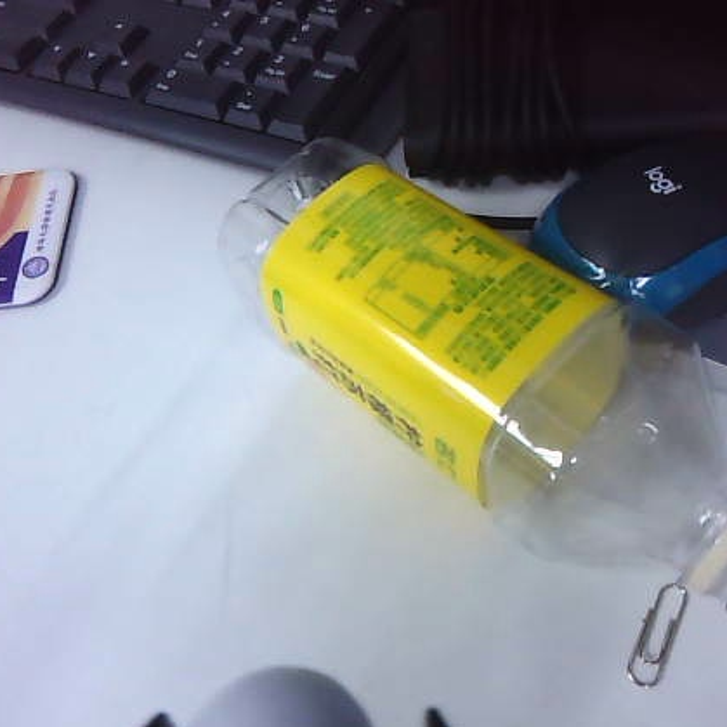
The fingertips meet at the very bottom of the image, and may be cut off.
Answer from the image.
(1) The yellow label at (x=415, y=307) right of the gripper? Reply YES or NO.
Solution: YES
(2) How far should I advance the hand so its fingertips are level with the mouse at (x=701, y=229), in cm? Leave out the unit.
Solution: 15
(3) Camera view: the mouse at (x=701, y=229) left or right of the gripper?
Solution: right
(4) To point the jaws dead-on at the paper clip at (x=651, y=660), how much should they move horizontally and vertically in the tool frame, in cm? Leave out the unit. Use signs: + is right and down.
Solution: 8, 8
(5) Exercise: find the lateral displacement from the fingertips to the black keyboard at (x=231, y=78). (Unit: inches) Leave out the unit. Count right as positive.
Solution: -2
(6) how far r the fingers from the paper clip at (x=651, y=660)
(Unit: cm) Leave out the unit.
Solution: 13
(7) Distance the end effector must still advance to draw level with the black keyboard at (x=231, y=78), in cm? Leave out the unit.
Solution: 26
